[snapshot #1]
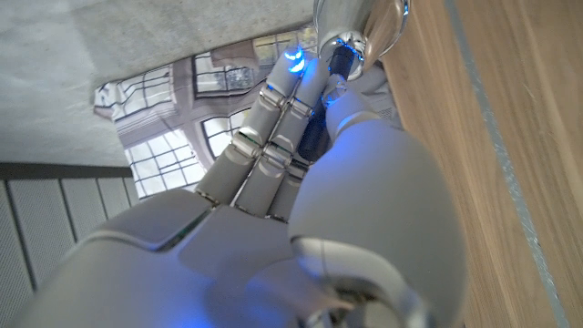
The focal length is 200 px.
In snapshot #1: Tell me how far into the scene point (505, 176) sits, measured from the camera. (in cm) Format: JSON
{"answer_cm": 35.7}

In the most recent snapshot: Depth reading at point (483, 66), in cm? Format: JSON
{"answer_cm": 34.1}

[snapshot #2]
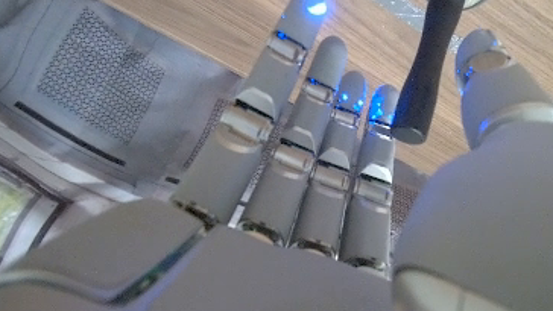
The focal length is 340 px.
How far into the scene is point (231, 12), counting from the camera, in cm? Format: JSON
{"answer_cm": 35.2}

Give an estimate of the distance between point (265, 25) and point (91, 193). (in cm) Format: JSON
{"answer_cm": 26.1}

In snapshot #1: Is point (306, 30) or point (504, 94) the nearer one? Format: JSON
{"answer": "point (504, 94)"}

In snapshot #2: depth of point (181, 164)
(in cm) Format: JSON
{"answer_cm": 43.9}

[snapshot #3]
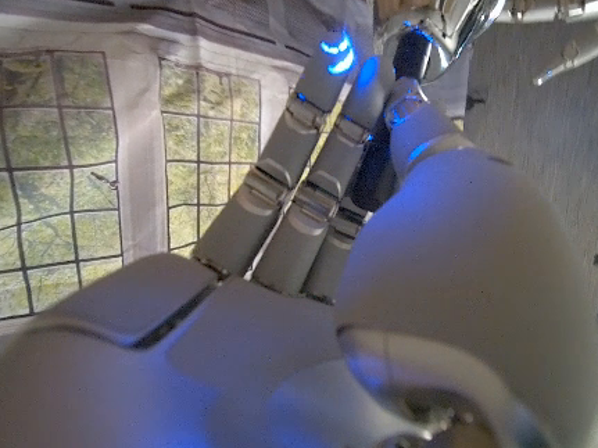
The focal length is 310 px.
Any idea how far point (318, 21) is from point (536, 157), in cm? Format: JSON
{"answer_cm": 165.0}

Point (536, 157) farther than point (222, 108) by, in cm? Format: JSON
{"answer_cm": 108.0}

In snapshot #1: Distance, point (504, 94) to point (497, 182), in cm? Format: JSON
{"answer_cm": 14.9}

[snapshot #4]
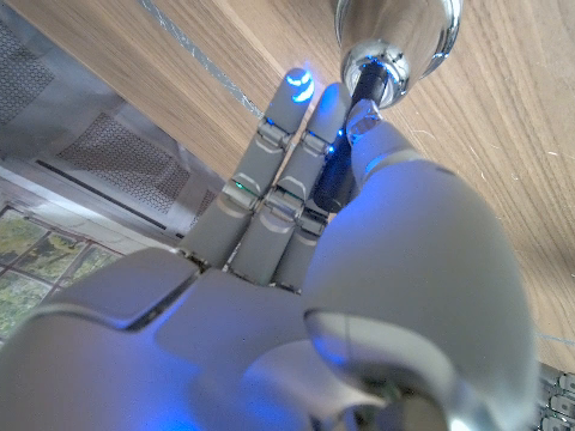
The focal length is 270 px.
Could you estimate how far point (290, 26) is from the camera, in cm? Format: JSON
{"answer_cm": 21.8}

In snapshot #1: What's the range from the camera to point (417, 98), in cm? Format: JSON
{"answer_cm": 51.3}

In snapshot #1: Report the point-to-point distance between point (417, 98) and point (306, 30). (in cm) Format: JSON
{"answer_cm": 36.5}

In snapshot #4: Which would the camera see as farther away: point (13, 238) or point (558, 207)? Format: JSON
{"answer": "point (13, 238)"}

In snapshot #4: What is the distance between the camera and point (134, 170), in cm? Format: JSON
{"answer_cm": 47.0}

